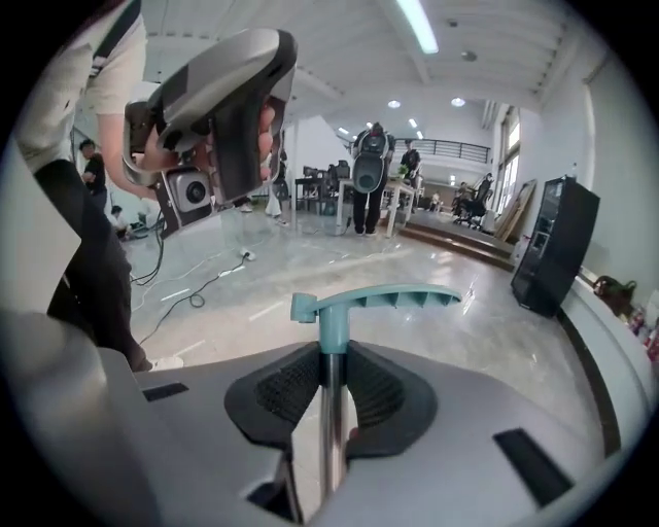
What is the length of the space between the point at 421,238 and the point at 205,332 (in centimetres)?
257.7

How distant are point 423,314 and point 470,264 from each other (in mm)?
1399

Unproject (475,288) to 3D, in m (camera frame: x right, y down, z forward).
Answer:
(1.167, 0.193, 1.016)

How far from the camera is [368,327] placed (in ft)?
2.181

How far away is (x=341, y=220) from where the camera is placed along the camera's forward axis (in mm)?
2648

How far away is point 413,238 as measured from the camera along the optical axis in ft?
7.333

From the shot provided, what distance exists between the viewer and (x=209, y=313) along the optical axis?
62.7 cm

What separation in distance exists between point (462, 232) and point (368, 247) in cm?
186.4

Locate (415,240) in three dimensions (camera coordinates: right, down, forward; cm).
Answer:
(123.2, -37.4, 216.6)

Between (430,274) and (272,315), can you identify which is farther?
(430,274)

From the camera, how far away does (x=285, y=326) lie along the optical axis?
63.0 centimetres

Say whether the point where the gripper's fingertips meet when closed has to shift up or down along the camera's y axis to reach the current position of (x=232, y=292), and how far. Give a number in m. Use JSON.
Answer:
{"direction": "down", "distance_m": 0.104}

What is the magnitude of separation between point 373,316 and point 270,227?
203.0 cm

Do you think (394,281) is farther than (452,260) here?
No

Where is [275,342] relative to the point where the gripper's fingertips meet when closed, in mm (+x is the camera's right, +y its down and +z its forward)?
(-217, 247, 446)

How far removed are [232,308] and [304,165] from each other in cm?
495.9

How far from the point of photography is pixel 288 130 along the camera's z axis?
12.706ft

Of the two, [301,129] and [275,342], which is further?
[301,129]

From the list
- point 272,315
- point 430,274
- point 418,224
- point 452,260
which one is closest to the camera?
point 272,315

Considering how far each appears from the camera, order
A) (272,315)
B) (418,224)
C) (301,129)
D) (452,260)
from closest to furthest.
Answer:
(272,315) → (452,260) → (418,224) → (301,129)

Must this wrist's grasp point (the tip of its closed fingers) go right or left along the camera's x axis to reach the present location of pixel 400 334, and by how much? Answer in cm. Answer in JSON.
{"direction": "right", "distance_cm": 30.6}

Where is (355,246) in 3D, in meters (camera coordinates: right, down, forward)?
(0.244, -0.202, 1.659)

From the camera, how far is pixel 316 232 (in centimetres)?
209.6

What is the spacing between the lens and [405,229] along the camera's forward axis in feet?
7.814

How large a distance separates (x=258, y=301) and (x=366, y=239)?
152.1 cm

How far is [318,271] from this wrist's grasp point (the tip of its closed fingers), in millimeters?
998

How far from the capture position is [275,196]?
9.527ft
